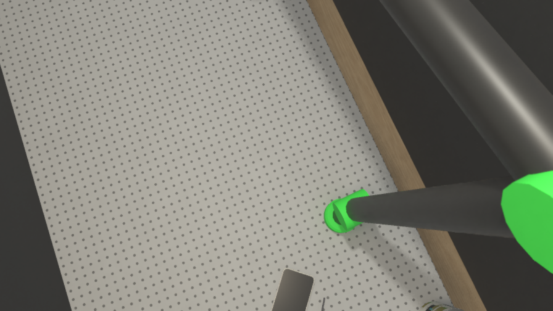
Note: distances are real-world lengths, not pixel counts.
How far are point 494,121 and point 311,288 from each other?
68.2 cm

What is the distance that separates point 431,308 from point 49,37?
3.357 feet

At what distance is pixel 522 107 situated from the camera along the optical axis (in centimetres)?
21.5

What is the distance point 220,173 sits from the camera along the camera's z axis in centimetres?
89.8

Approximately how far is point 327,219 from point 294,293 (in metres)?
0.163

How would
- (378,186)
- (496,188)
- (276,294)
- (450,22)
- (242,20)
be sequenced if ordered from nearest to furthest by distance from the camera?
(450,22) < (496,188) < (276,294) < (378,186) < (242,20)

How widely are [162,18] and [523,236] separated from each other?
93.4 centimetres

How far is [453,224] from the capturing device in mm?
324

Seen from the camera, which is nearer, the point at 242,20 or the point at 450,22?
the point at 450,22

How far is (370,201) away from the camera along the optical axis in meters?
0.553

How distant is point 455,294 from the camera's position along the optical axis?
4.680 feet

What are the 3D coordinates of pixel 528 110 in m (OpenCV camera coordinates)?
(0.131, -0.023, 0.214)

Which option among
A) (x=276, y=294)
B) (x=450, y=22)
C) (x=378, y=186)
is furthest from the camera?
(x=378, y=186)

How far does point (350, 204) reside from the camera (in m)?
0.669

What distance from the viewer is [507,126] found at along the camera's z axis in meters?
0.219

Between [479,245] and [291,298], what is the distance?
75.5 centimetres

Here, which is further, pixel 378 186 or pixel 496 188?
pixel 378 186

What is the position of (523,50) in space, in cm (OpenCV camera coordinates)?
(48.3, -20.6, 80.6)

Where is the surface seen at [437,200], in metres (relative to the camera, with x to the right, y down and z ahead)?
(0.134, 0.038, 0.342)

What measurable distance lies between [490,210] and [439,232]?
1.309m

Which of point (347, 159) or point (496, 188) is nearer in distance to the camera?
point (496, 188)

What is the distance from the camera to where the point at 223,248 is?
86.3cm

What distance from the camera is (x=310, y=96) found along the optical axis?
0.938 metres
